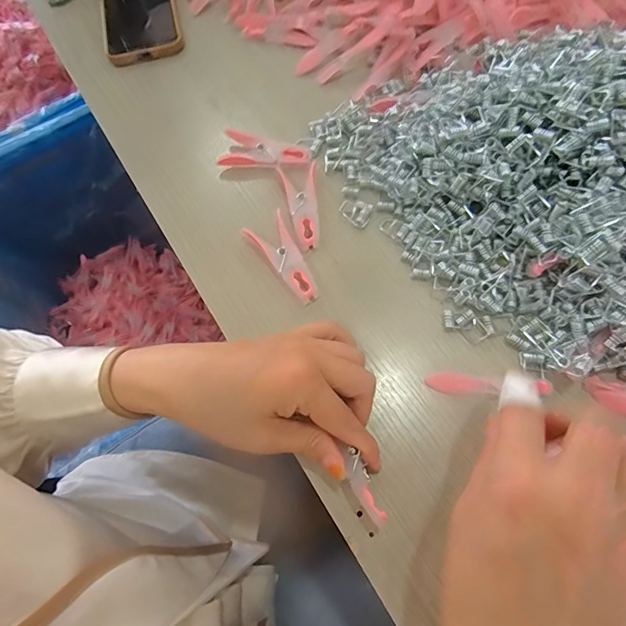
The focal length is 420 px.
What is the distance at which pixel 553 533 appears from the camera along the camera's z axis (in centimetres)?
16.4

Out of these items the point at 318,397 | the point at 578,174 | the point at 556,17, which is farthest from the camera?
the point at 556,17

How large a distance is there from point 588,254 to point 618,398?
0.316 ft

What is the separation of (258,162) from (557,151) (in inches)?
8.93

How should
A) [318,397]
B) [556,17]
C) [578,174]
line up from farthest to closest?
[556,17] → [578,174] → [318,397]

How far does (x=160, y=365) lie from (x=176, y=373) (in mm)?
15

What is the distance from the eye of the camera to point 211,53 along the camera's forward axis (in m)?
0.438

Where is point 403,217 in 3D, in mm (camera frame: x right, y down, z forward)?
(73, -77, 340)

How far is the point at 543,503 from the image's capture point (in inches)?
6.64

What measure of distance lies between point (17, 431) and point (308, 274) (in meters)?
0.227

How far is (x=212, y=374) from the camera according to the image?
0.242m

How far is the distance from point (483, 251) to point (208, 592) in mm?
302

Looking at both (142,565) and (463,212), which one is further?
(463,212)

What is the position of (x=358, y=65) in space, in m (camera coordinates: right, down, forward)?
(0.043, -0.237, 0.405)

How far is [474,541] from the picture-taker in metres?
0.177

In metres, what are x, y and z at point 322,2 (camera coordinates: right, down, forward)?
(0.009, -0.313, 0.427)

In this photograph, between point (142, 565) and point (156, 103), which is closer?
point (142, 565)

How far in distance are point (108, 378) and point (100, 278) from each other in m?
0.855

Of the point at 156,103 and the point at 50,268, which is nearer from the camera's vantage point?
the point at 156,103

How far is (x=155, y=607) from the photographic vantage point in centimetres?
22.9

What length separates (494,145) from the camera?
1.016 ft

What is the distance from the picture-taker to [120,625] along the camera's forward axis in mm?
205

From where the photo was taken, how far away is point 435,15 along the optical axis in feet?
1.307
